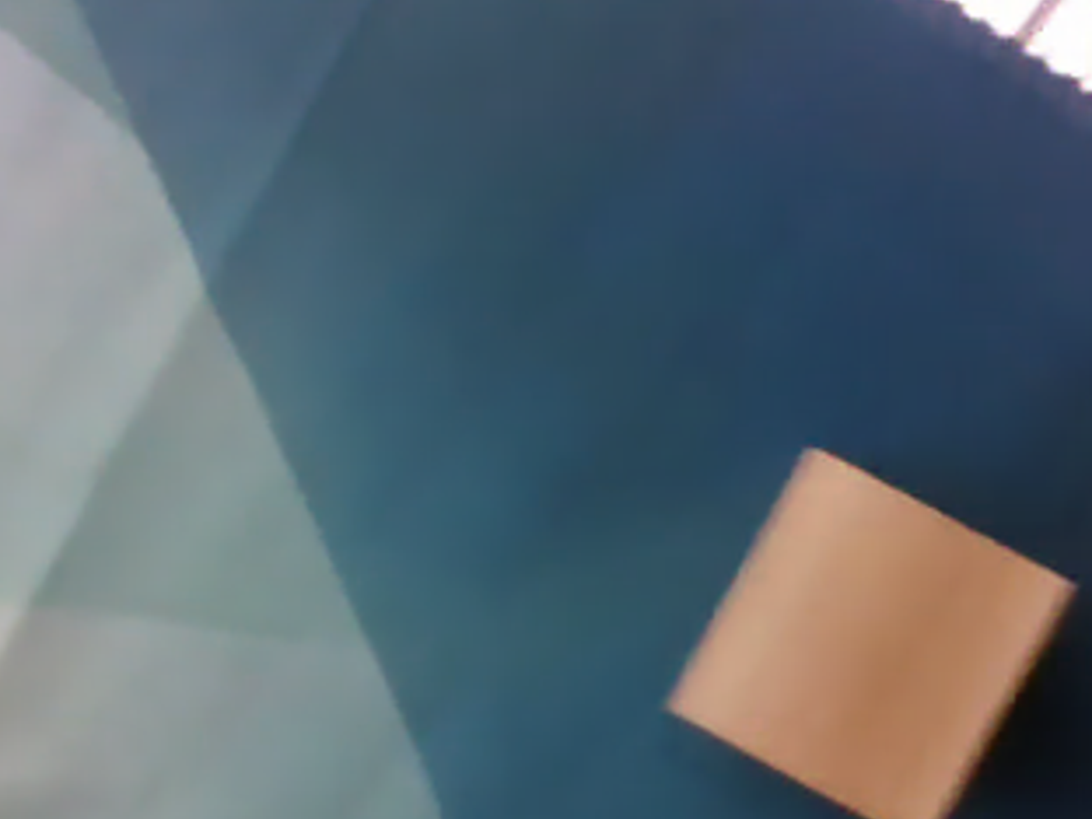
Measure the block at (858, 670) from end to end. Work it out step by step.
Real size ≈ 6.1 cm
Opposite edges: (799, 778), (944, 514)
Apparent size = √((944 - 799)² + (778 - 514)²) = 301 px
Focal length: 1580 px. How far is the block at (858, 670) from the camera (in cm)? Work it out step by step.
Distance from the camera = focal length × real size / apparent size = 1580 × 6.1 / 301 = 32.0 cm
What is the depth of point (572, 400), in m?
0.384
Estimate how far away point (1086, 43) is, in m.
0.367
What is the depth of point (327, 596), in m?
0.393
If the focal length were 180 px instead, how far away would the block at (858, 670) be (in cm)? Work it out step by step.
Distance from the camera = focal length × real size / apparent size = 180 × 6.1 / 301 = 3.6 cm
